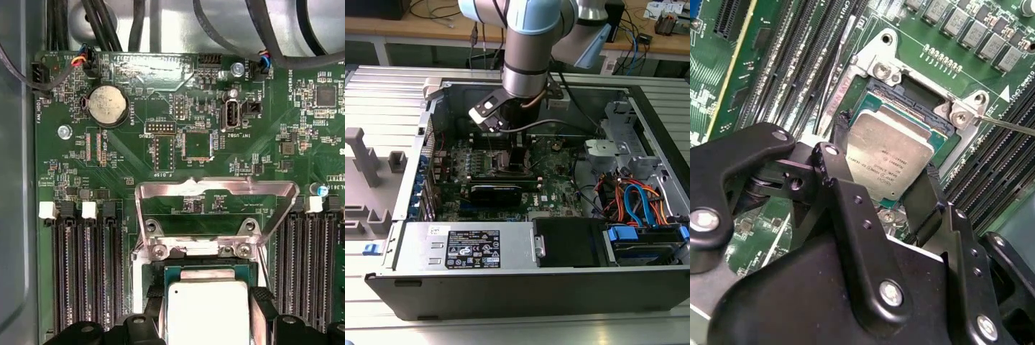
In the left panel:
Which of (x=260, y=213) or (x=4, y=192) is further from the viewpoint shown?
(x=260, y=213)

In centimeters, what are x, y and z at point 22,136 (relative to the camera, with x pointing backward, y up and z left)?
(-15.0, 1.9, 7.7)

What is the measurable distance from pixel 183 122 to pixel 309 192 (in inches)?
3.26

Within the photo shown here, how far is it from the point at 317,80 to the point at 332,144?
0.122 ft

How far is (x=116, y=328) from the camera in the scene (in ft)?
0.332

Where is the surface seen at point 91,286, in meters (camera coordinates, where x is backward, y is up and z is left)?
(-0.157, -0.063, 0.045)

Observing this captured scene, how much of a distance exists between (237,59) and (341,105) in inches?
2.59

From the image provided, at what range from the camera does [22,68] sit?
148mm

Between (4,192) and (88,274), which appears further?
(88,274)

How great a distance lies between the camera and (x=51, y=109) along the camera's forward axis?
157 mm

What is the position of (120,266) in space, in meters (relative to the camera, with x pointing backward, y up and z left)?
(-0.157, -0.052, 0.029)

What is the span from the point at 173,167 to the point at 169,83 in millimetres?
46

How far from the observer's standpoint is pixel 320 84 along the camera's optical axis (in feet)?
0.519

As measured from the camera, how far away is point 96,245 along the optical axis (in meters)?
0.156

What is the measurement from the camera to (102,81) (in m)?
0.157

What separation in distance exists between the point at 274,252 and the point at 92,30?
0.543 feet

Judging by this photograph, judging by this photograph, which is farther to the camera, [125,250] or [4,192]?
[125,250]

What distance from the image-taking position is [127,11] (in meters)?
0.173

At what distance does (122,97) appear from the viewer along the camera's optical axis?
0.152m

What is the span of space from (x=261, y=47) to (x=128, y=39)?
0.080 meters

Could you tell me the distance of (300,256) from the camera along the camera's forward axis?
0.157 meters
